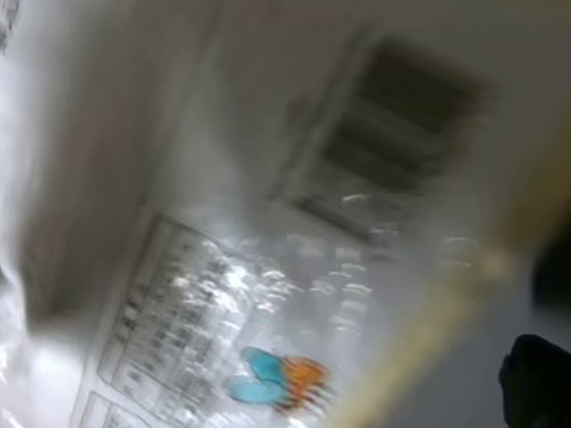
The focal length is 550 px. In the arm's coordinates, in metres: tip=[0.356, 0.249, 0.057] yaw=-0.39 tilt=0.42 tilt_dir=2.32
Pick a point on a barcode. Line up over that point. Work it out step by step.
Barcode: at (393, 141)
Where the gripper would land: (232, 369)
Gap right in the picture ≈ 0.023 m
Gap up in the picture ≈ 0.043 m
Picture right, in the arm's axes = (cos(yaw), sin(yaw)) = (cos(-0.39), sin(-0.39)) = (0.925, -0.380)
Picture up, in the arm's axes = (-sin(yaw), cos(yaw)) = (0.380, 0.925)
Move = gap right × picture right + gap up × picture up = 0.023 × (0.925, -0.380) + 0.043 × (0.380, 0.925) = (0.038, 0.031) m
Goal = tip + move = (0.356, 0.249) + (0.038, 0.031) = (0.394, 0.280) m
Distance to move = √(0.038² + 0.031²) = 0.049 m
Lined up before the move (within 0.02 m)? 0.049 ≥ 0.02, so no
